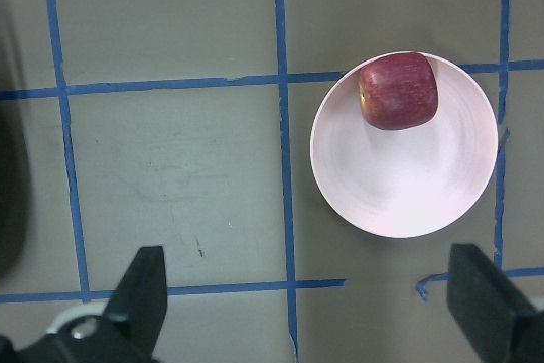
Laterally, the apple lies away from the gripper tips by 3.9 inches right.
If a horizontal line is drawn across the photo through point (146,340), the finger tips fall above it.
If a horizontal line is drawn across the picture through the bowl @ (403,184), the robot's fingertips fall below it.
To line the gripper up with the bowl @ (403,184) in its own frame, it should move 5.0 inches right and 3.2 inches down.
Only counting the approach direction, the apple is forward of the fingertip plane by 11.5 inches.
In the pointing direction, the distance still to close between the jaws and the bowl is 14.1 inches.
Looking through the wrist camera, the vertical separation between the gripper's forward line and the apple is 1.3 inches up.
